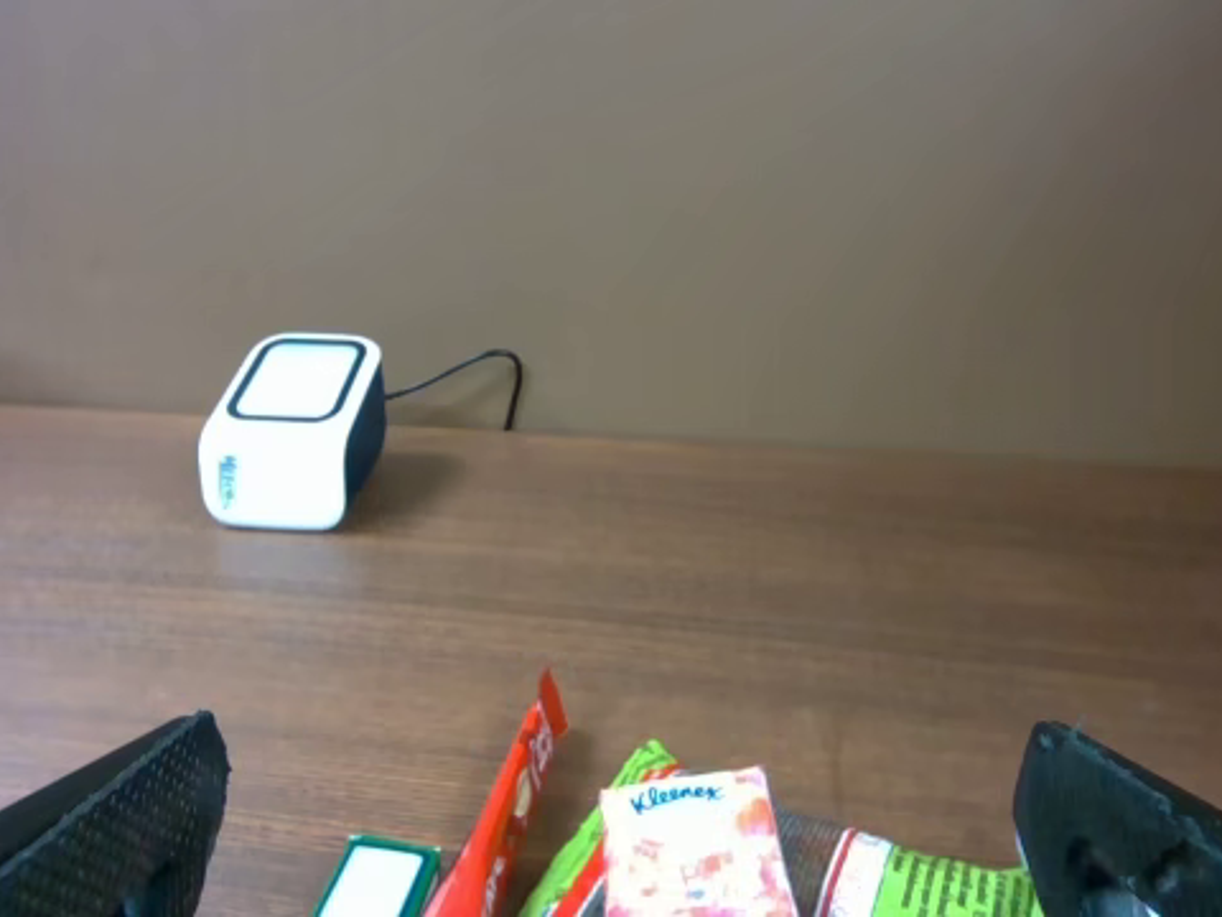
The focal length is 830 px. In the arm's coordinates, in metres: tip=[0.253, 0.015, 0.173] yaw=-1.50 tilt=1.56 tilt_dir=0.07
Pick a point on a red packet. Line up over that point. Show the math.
Red packet: at (479, 877)
Where the gripper would land: below the image
Gap right in the image ≈ -0.039 m
Gap up in the image ≈ 0.100 m
Image right, in the arm's axes = (cos(yaw), sin(yaw)) = (cos(-1.50), sin(-1.50)) = (0.071, -0.997)
Image up, in the arm's axes = (-sin(yaw), cos(yaw)) = (0.997, 0.071)
Move = gap right × image right + gap up × image up = -0.039 × (0.071, -0.997) + 0.100 × (0.997, 0.071) = (0.097, 0.046) m
Goal = tip + move = (0.253, 0.015) + (0.097, 0.046) = (0.350, 0.061) m
Distance to move = √(0.097² + 0.046²) = 0.107 m
Lined up before the move (within 0.02 m)? 0.107 ≥ 0.02, so no
